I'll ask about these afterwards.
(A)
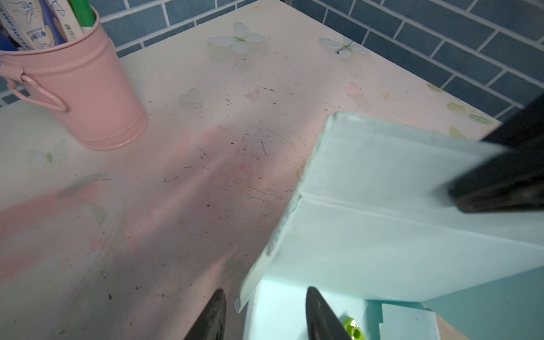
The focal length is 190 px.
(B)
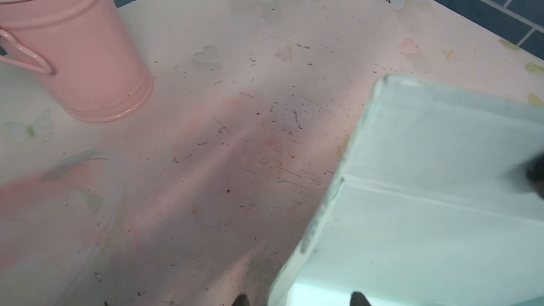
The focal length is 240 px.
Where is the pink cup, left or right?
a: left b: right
a
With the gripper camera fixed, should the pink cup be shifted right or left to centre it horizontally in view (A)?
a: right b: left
a
